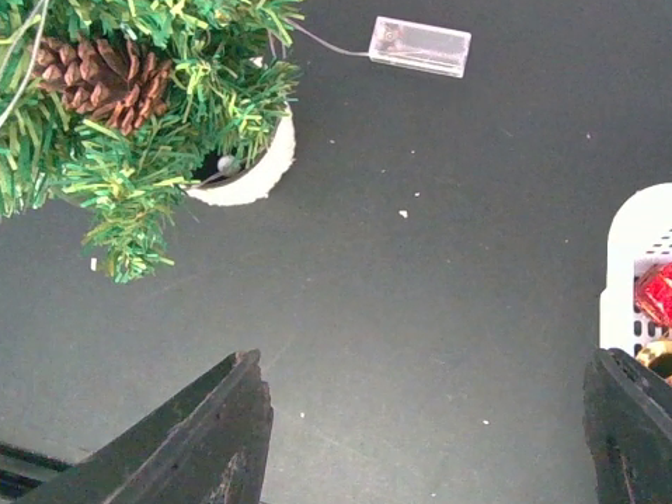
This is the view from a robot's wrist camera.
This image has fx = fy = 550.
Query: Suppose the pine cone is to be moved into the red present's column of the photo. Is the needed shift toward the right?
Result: yes
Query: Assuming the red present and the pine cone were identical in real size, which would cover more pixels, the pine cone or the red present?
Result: the pine cone
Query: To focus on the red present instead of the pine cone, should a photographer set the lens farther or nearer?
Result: farther
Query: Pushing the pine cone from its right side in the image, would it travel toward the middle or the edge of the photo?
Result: the edge
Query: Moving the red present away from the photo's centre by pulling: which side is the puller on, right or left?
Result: right
